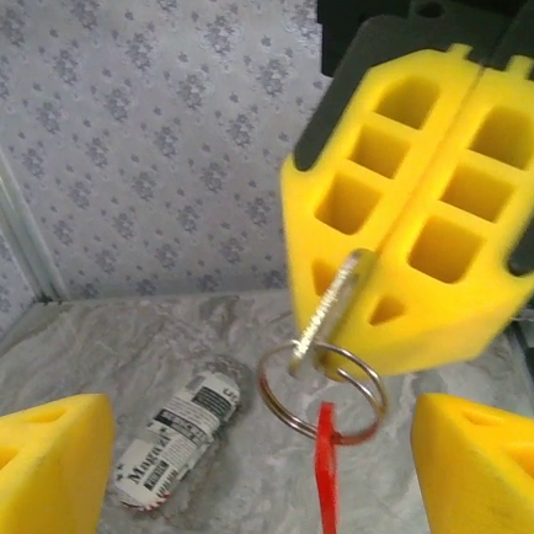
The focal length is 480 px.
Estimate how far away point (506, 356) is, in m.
0.526
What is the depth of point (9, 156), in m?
0.776
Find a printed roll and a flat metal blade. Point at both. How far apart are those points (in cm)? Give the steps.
Printed roll: pixel (177, 431), depth ≈ 47.9 cm
Flat metal blade: pixel (329, 306), depth ≈ 7.7 cm
Gap across the image ≈ 20.1 cm
Depth gap = 47.9 - 7.7 = 40.2 cm
Total distance = sqrt(gap across the image^2 + depth gap^2) = sqrt(20.1^2 + 40.2^2) = 44.9 cm
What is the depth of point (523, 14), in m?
0.091
